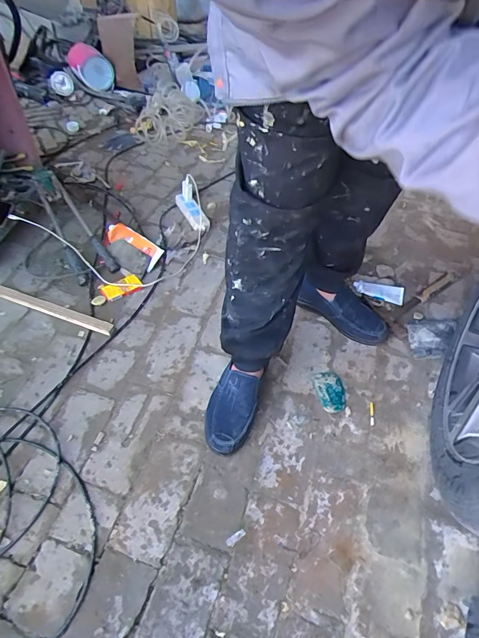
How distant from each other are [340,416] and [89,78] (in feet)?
5.603

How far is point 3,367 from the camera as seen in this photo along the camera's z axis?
2.911 feet

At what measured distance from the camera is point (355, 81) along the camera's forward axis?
0.960ft

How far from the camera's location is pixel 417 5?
0.831 feet

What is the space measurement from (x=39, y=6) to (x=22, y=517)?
228.5cm

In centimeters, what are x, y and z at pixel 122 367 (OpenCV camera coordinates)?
(-27.5, 11.4, 92.8)

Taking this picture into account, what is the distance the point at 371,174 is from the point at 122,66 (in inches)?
59.09

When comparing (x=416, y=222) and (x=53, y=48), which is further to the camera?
(x=53, y=48)

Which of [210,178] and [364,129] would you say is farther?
[210,178]

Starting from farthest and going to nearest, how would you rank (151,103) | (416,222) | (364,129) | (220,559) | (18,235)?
(151,103)
(416,222)
(18,235)
(220,559)
(364,129)

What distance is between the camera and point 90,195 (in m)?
1.251

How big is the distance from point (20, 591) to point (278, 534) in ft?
1.479

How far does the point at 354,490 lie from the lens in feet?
2.625

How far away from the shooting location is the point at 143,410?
86.8 centimetres

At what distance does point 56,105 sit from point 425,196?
152.8 centimetres

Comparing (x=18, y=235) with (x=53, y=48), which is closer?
(x=18, y=235)

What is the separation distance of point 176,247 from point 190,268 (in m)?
0.085

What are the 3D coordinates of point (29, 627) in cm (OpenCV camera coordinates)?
(-33.7, 49.5, 63.1)

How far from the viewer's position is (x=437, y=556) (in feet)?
2.391

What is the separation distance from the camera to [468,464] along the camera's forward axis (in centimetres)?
63.5

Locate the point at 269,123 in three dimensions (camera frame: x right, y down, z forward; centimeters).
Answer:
(3.8, -25.0, 50.1)

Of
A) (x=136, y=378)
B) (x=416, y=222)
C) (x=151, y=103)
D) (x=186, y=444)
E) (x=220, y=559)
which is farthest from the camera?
(x=151, y=103)

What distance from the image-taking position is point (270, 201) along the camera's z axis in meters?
0.566
